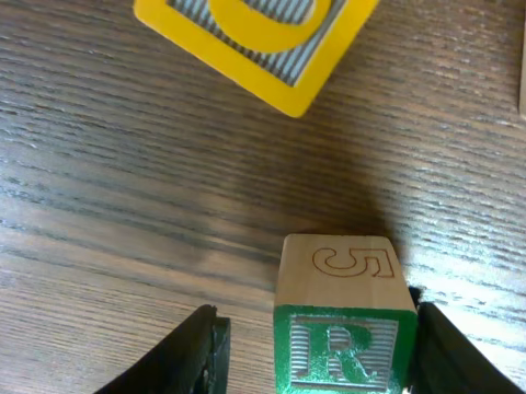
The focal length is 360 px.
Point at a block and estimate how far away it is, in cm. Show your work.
Location: (345, 316)
Edge pixels: (274, 314), (415, 314)
Apparent size = 415 − 274 = 141 px
True size ≈ 2.9 cm
Depth = focal length × true size / apparent size = 360 × 2.9 / 141 = 7.4 cm
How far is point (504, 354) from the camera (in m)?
0.117
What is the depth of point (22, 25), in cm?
8.5
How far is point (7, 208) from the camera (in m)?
0.105
